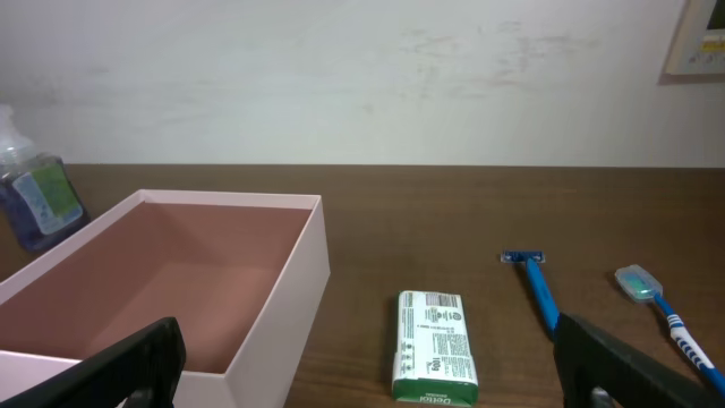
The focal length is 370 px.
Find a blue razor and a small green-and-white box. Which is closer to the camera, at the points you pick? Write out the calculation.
Blue razor: at (534, 282), depth ≈ 34.1 cm
Small green-and-white box: at (434, 346), depth ≈ 26.4 cm
Compare the depths: 26.4 < 34.1
Closer: small green-and-white box
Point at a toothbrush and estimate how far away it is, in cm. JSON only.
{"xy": [666, 312], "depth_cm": 30.4}
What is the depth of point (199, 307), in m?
0.352
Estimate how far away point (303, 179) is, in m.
0.597
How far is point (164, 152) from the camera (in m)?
0.678
